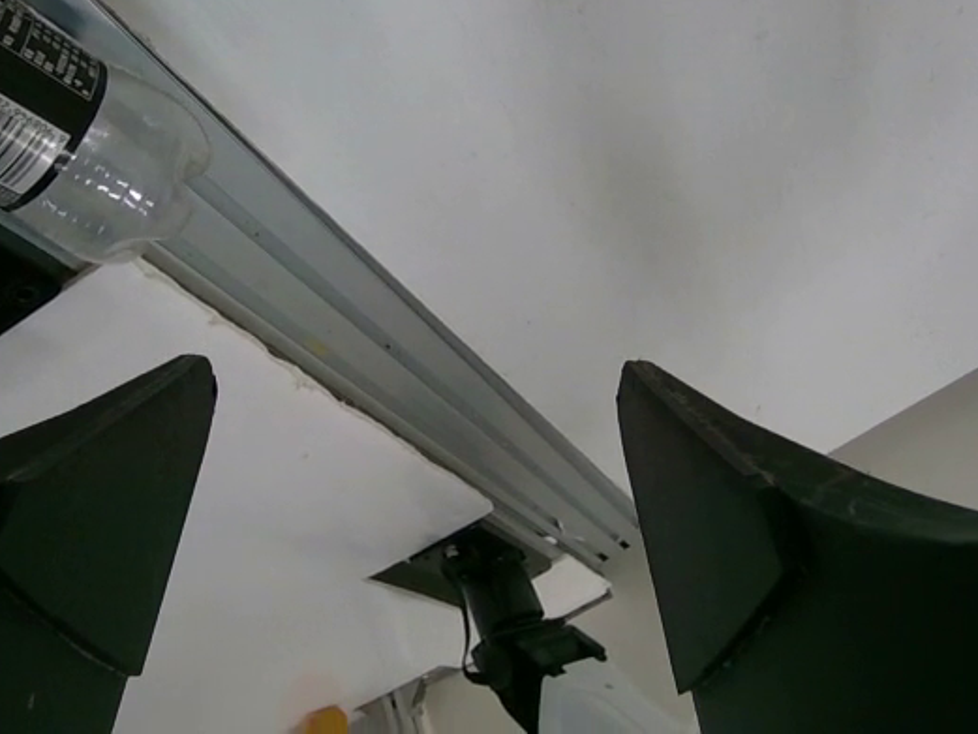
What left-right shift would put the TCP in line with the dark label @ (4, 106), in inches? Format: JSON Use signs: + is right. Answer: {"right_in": -4.4}
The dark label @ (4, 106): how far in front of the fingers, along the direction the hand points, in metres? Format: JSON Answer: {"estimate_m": 0.082}
